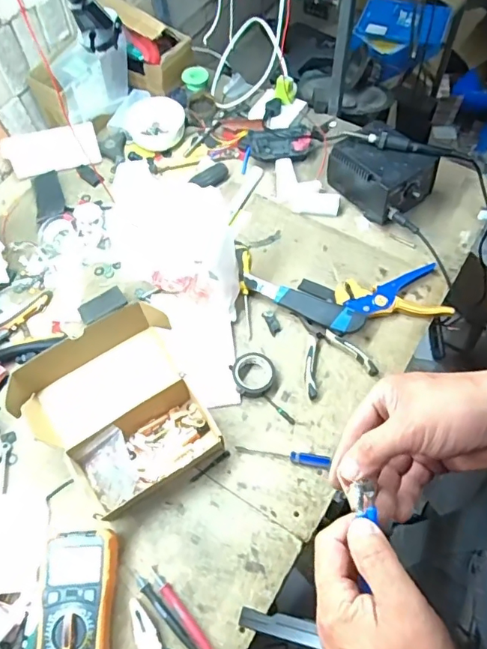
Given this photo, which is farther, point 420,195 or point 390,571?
point 420,195

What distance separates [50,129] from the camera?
933 millimetres

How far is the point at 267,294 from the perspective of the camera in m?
0.775

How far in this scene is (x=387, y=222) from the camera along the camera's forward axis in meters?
0.819

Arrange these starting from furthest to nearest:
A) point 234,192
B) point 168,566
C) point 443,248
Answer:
point 234,192, point 443,248, point 168,566

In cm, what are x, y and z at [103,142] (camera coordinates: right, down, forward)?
(-26.6, -34.4, 95.1)

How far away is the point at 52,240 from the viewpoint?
2.817ft

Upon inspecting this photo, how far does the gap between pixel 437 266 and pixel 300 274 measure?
212 mm

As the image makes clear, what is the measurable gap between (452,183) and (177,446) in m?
0.628

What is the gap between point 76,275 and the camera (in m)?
0.825

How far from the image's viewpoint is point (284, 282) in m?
0.801

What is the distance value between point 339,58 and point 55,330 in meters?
0.666

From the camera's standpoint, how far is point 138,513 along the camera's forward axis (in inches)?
25.53

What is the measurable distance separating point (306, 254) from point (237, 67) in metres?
0.690

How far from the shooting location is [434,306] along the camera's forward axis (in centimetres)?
74.4

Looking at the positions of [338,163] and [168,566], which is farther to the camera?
[338,163]

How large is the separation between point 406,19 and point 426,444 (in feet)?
3.876

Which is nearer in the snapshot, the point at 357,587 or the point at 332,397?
the point at 357,587

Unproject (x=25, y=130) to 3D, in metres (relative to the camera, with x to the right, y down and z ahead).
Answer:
(-0.404, -0.360, 0.934)

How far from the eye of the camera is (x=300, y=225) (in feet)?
2.779

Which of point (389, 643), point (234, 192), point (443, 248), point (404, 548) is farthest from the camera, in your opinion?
point (234, 192)

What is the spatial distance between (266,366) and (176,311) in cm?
17.9

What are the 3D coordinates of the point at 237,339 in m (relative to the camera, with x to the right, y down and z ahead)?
(-0.010, 0.023, 0.758)
